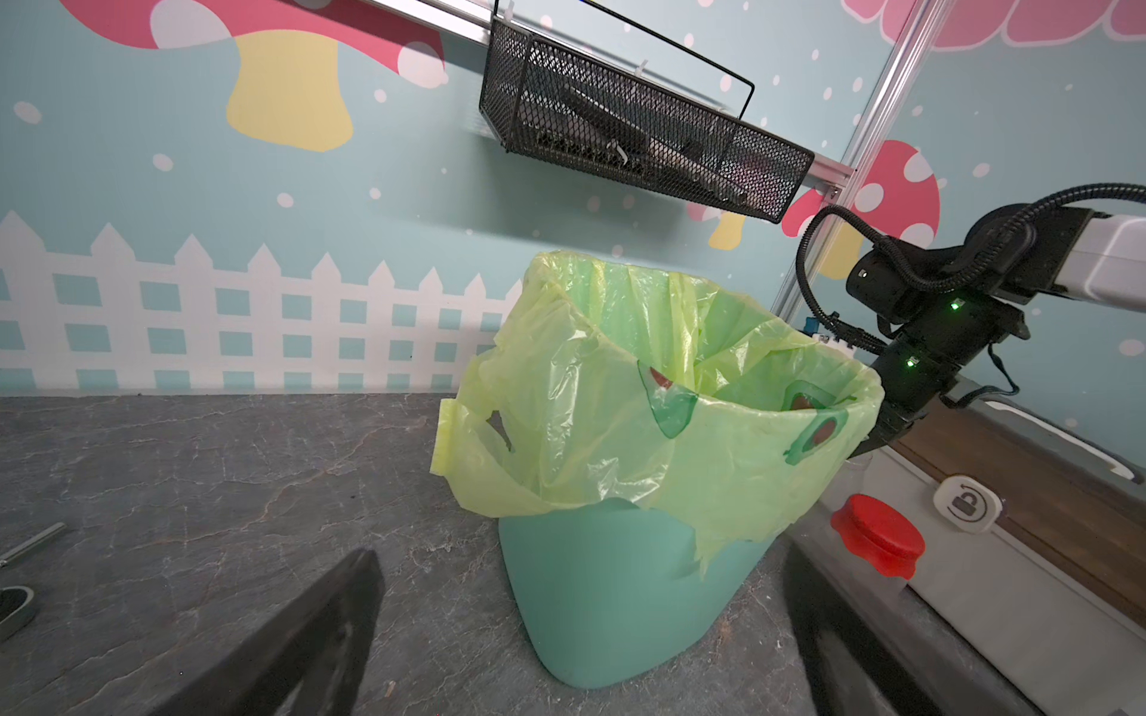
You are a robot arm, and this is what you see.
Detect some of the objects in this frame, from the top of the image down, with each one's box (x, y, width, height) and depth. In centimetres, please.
1. black mesh basket: [479, 4, 335, 219]; 33.3 cm
2. green plastic bag: [431, 251, 452, 318]; 17.8 cm
3. white lock tag: [933, 475, 70, 58]; 43.2 cm
4. red round lid: [831, 494, 95, 85]; 35.9 cm
5. green trash can: [500, 498, 272, 191]; 24.6 cm

